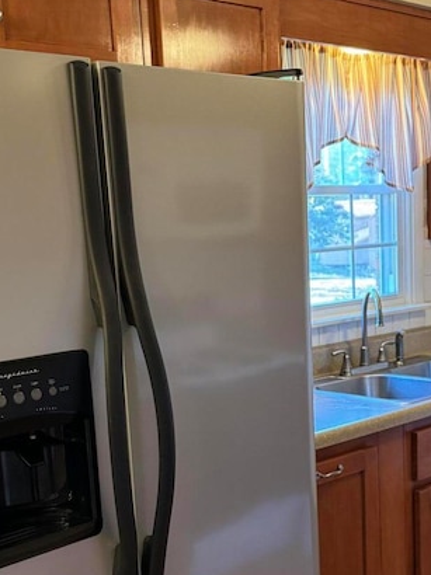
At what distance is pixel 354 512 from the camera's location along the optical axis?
2.41m

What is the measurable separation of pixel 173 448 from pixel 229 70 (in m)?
1.19

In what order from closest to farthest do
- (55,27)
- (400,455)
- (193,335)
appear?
(193,335) < (55,27) < (400,455)

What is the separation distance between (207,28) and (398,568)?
162 centimetres

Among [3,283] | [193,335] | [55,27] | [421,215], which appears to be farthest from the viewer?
[421,215]

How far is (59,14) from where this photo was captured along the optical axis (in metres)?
2.09

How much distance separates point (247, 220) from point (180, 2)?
803 mm

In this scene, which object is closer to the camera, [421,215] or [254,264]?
[254,264]

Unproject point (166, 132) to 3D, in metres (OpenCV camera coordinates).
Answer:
(-0.09, -0.28, 1.63)

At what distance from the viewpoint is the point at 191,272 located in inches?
65.8

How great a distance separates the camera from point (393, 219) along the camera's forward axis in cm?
357

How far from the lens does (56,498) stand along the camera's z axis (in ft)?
5.01

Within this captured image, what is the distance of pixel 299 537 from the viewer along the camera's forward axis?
1897mm

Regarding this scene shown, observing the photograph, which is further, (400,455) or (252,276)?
(400,455)

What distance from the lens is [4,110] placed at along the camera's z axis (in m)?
1.44

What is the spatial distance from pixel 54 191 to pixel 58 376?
307mm

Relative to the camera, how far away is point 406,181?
3307mm

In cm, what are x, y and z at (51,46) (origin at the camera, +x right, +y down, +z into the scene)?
(-37, -54, 207)

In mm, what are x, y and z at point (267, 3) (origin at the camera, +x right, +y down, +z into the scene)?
(144, -772, 2513)

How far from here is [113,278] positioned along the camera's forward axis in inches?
60.3

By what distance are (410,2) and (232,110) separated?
1447 millimetres

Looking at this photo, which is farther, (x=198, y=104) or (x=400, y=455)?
(x=400, y=455)

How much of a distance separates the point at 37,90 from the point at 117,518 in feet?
2.42
